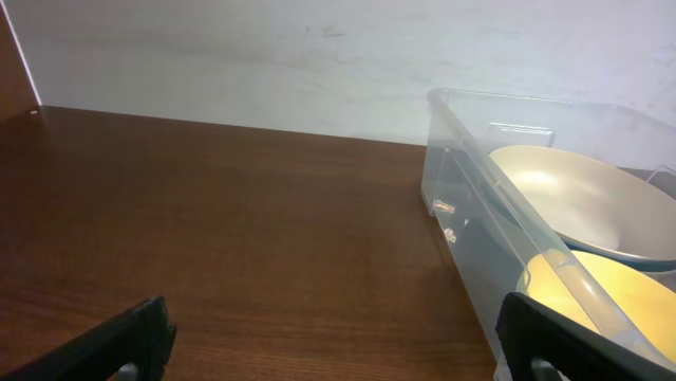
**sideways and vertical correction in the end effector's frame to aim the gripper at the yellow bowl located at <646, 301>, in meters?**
0.226 m right, then 0.109 m down

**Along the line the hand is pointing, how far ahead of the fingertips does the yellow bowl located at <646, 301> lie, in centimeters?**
11.8 cm

